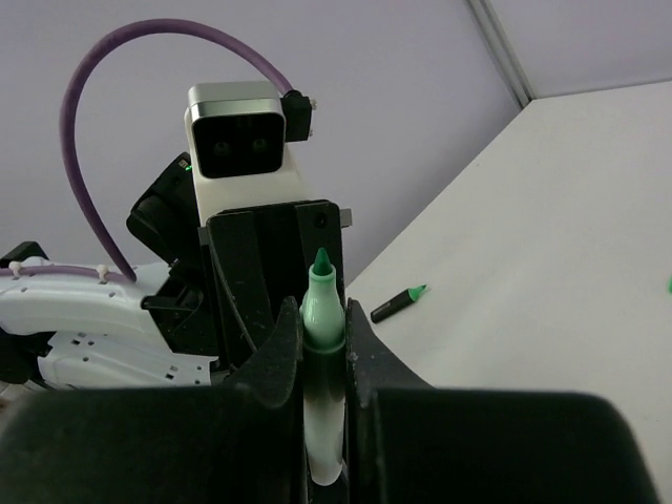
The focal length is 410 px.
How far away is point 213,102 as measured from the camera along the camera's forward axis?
0.176m

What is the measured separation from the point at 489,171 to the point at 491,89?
0.232 metres

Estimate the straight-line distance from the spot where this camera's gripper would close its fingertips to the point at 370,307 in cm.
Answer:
53.1

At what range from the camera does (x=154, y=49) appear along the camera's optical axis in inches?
24.17

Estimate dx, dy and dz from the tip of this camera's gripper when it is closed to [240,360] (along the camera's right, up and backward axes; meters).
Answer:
(-0.042, -0.031, -0.047)

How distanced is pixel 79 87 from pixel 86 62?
16mm

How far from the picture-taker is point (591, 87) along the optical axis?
0.743 metres

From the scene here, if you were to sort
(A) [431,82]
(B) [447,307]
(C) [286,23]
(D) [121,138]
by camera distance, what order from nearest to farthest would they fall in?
1. (B) [447,307]
2. (D) [121,138]
3. (C) [286,23]
4. (A) [431,82]

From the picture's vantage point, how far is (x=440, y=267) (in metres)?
0.628

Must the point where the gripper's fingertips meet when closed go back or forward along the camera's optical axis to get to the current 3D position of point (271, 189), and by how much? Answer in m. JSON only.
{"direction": "forward", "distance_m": 0.063}

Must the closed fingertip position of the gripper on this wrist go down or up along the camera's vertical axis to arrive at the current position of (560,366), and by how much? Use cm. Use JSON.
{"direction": "down", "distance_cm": 9.0}

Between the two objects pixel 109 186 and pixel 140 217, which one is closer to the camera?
pixel 140 217

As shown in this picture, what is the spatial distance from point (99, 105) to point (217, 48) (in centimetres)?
19.9

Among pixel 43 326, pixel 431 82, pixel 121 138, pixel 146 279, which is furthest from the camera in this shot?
pixel 431 82

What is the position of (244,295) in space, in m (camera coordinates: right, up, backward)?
(-0.039, -0.019, -0.180)

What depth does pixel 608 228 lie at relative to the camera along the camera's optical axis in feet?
1.566

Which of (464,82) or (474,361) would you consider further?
(464,82)

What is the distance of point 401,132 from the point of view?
0.800 metres

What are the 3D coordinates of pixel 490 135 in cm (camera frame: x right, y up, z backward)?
(33.6, 25.1, -87.6)

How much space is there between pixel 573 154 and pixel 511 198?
11.0 cm

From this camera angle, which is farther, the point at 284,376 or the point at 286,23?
the point at 286,23

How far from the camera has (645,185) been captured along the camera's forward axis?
488 millimetres

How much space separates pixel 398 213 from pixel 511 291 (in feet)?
1.210

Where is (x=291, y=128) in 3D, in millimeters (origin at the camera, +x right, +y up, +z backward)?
(-21, 61, -203)

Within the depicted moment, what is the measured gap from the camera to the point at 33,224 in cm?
61.7

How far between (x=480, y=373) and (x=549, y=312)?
10.1cm

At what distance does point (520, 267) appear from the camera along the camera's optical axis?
52.3 cm
